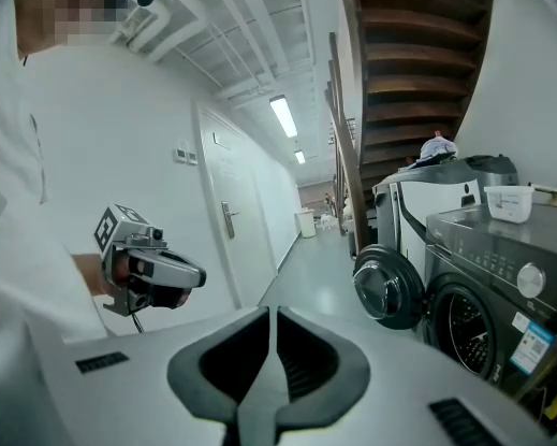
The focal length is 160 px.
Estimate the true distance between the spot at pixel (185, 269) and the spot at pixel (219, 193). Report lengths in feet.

approx. 4.3 ft

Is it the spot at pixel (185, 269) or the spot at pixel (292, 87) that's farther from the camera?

the spot at pixel (292, 87)

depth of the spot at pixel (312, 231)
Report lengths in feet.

approx. 14.4 ft

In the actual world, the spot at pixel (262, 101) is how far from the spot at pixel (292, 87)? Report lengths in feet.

approx. 1.6 ft

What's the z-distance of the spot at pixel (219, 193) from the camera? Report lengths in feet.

approx. 4.5 ft

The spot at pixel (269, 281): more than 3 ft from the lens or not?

yes

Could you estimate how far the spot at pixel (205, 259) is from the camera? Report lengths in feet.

approx. 3.5 ft

